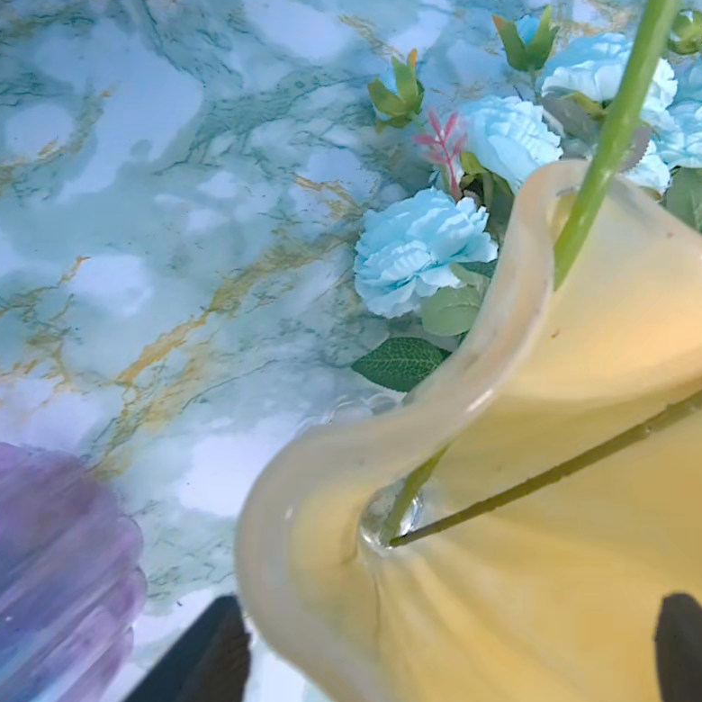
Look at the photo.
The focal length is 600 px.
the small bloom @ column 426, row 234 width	4.5 cm
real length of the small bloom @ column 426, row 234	6.8 cm
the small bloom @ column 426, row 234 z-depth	28.7 cm
